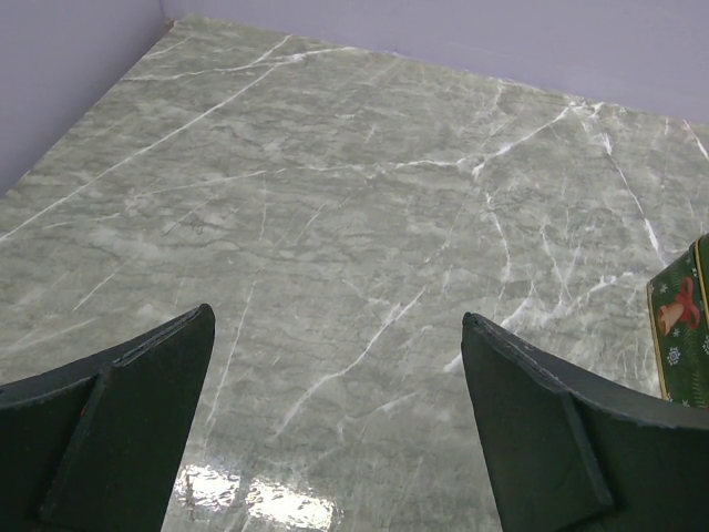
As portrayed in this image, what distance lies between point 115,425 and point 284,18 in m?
0.47

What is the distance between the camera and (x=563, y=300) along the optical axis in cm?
28.9

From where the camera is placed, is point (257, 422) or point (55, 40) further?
point (55, 40)

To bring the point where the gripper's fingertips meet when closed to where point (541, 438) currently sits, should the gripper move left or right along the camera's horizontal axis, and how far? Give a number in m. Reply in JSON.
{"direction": "right", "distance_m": 0.043}

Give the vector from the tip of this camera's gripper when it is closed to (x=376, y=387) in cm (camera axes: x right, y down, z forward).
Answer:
(1.9, 4.8, 9.1)

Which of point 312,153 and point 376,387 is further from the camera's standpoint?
point 312,153

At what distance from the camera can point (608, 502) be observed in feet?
0.21

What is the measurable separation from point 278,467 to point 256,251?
135 millimetres

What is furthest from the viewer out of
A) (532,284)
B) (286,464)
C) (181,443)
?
(532,284)

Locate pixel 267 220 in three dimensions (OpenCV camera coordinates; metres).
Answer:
(-0.060, -0.034, 0.303)

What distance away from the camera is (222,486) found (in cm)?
20.4

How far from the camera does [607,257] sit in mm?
317

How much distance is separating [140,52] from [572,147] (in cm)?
42.5

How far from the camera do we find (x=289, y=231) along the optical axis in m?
0.30

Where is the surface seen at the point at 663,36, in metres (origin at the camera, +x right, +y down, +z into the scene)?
(0.284, -0.213, 0.393)

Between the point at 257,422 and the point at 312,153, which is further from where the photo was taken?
the point at 312,153

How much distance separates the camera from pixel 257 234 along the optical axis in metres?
0.29

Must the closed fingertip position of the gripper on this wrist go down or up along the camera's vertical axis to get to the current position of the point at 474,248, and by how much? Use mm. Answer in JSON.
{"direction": "up", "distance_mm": 32}

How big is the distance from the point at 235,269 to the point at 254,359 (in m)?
0.06

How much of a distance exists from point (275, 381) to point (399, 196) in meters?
0.17

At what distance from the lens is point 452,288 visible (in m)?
0.29

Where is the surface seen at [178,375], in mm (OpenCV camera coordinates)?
(-49, 30, 121)

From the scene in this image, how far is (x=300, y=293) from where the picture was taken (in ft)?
0.89

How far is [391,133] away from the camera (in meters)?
0.38

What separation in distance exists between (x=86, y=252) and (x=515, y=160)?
1.098 feet

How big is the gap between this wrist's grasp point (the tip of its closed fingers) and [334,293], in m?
0.12

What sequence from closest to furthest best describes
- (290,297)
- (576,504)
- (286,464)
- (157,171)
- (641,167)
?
(576,504), (286,464), (290,297), (157,171), (641,167)
